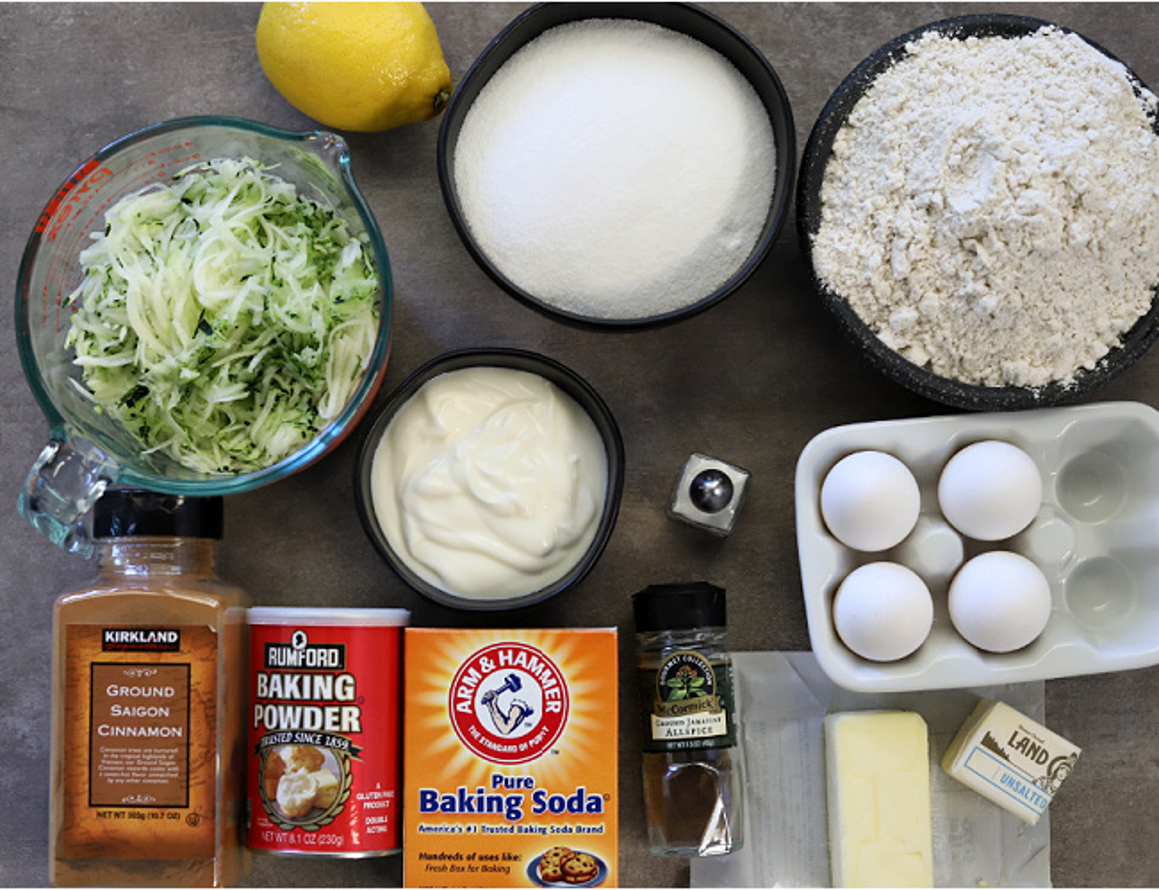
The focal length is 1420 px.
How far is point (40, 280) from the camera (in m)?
0.592
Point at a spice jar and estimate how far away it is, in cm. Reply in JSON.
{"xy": [689, 721], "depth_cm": 61.7}
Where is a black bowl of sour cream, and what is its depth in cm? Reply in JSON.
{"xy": [491, 478], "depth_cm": 61.8}
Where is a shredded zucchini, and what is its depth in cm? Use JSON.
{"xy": [225, 316], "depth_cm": 57.1}
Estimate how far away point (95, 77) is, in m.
0.679
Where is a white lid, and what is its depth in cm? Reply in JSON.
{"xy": [330, 616], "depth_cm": 59.6}
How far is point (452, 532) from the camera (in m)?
0.621
